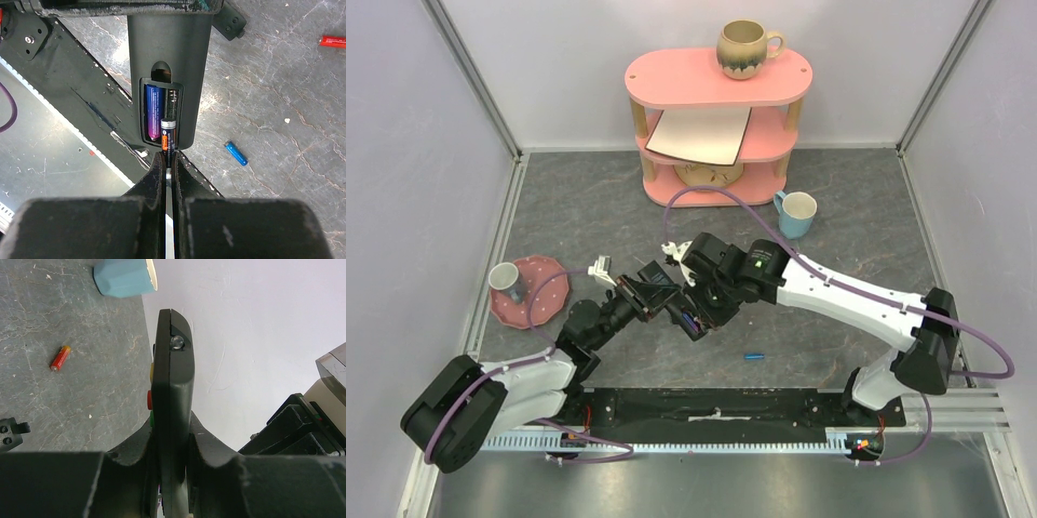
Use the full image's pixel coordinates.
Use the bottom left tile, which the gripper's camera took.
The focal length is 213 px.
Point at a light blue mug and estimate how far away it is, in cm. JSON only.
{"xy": [123, 278], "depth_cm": 39.4}
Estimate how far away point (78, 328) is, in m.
0.334
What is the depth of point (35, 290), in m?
0.253
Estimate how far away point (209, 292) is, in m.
0.764
